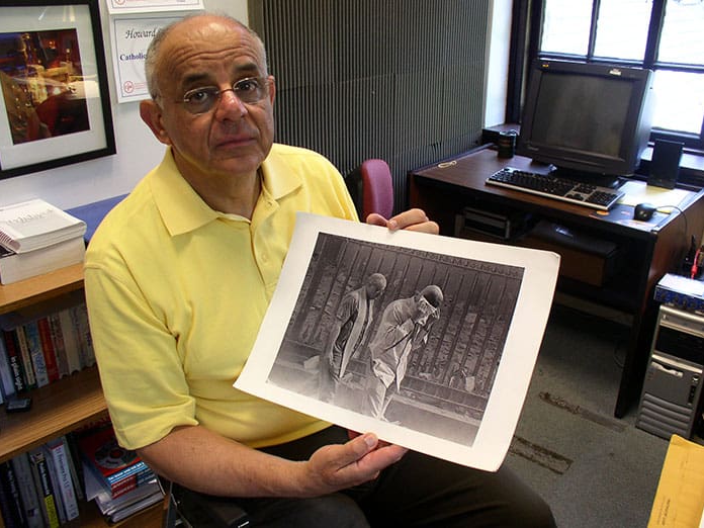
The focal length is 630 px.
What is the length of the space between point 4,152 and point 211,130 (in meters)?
0.81

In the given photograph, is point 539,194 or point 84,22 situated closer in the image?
point 84,22

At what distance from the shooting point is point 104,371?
1081mm

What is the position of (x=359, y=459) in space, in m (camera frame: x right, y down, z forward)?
(0.01, 0.29, 0.95)

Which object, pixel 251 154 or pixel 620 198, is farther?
pixel 620 198

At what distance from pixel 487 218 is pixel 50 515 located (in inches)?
79.4

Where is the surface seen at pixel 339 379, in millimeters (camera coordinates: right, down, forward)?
(-20, 186, 1021)

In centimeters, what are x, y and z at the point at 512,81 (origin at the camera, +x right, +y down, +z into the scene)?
(85, -97, 338)

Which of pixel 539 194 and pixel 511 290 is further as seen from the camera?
pixel 539 194

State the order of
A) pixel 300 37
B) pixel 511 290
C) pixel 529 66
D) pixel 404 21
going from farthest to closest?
pixel 529 66 → pixel 404 21 → pixel 300 37 → pixel 511 290

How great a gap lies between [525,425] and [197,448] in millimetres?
1598

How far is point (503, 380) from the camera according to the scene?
0.93 metres

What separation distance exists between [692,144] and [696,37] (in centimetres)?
45

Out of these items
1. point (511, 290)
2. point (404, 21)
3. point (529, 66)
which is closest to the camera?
point (511, 290)

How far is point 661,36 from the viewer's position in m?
2.81

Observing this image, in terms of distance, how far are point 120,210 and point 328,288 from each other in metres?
0.41

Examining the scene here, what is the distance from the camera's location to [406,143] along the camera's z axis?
282 centimetres

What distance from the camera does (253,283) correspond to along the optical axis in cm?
118

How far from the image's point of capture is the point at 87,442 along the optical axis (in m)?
1.82

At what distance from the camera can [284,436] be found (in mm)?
1232

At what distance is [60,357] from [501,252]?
1241 millimetres

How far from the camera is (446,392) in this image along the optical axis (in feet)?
3.14

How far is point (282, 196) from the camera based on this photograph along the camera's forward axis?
127 centimetres
